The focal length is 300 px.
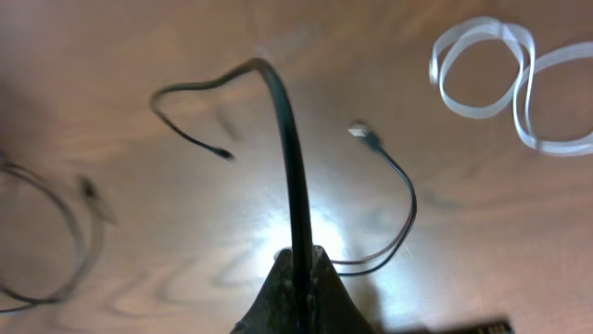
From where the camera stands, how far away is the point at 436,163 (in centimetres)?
36.1

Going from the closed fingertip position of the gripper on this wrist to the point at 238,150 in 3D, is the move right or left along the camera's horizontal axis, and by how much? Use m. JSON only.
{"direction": "left", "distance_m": 0.071}

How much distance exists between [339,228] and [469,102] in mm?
215

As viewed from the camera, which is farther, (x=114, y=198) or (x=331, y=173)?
(x=114, y=198)

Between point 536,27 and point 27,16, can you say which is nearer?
point 536,27

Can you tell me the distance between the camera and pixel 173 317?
457mm

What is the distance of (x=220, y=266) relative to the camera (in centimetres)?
42.7

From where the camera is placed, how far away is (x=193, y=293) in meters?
0.443

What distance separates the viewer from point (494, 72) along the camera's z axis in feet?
1.088

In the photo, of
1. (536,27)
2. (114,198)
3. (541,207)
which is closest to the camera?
(536,27)

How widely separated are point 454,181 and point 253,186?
0.819 ft

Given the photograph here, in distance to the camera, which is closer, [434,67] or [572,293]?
[434,67]

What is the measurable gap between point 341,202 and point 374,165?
0.207ft

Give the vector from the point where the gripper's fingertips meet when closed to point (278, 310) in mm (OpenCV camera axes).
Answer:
(-3, -4, -31)

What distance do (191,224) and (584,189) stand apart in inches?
19.24

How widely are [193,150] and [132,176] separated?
9.9 cm

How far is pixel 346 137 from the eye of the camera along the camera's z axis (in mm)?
367

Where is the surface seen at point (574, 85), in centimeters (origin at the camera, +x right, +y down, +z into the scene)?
(30.6, -8.7, 32.5)

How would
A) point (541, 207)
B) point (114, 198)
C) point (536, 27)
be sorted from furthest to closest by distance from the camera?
point (114, 198) > point (541, 207) > point (536, 27)

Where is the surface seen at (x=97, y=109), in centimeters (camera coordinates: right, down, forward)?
(-26.0, -7.4, 39.6)

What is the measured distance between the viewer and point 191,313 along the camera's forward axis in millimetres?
451

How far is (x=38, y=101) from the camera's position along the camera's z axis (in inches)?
15.85

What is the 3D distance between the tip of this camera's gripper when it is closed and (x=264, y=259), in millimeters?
338

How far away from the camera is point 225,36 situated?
357 mm

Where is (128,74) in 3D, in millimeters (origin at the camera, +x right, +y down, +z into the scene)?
(-211, -116, 380)

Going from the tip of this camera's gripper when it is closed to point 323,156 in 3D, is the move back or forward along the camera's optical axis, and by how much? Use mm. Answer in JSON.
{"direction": "forward", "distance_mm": 280}

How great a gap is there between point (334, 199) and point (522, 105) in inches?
9.39
